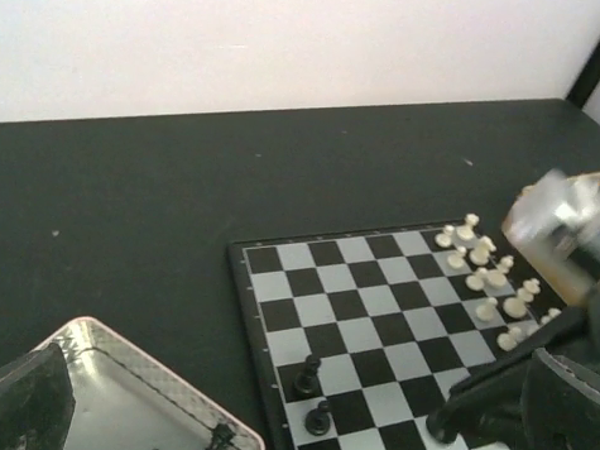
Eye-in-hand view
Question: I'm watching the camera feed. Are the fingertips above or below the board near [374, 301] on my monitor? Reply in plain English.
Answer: In the frame, the fingertips are below the board near [374, 301].

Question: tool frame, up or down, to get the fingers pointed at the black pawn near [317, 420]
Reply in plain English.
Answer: Go down.

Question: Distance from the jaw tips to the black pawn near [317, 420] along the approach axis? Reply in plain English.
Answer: Still 19 centimetres.

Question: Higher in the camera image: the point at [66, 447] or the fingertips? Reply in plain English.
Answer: In the camera image, the fingertips appear higher than the point at [66, 447].

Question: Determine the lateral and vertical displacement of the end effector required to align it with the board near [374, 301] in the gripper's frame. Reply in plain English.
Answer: The gripper should go 7 centimetres to the right and 20 centimetres down.

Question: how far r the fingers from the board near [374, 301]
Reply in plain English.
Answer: Something like 37 centimetres.

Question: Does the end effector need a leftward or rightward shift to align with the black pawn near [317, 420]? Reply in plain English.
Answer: Easy: right.

